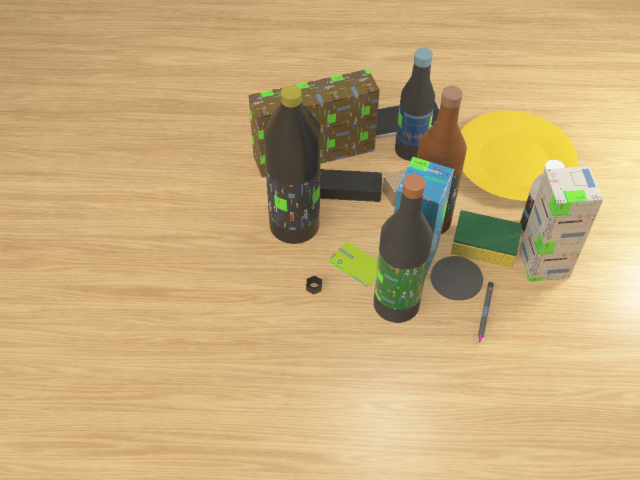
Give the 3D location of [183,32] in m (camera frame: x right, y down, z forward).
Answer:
(-0.288, -0.438, 1.783)

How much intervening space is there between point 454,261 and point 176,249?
1.551 ft

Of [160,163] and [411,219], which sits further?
[160,163]

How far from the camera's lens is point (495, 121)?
5.290ft

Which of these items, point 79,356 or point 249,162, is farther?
point 249,162

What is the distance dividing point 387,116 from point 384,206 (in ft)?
0.713

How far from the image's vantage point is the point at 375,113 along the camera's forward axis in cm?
150.3

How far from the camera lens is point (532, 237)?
137.0cm

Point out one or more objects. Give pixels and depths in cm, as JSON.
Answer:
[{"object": "plate", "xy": [513, 151], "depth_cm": 158.0}, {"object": "pen", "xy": [485, 310], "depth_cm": 136.3}]

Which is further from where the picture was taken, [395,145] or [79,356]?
[395,145]

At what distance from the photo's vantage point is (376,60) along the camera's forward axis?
173.5 cm

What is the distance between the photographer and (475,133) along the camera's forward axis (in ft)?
5.233

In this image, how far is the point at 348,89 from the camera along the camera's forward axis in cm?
145.9

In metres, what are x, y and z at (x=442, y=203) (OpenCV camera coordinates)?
(0.187, -0.056, 1.292)

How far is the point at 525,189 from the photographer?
1519mm

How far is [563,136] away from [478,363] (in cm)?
51.4

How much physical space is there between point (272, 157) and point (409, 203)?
251 mm

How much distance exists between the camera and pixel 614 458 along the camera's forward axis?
1224 mm
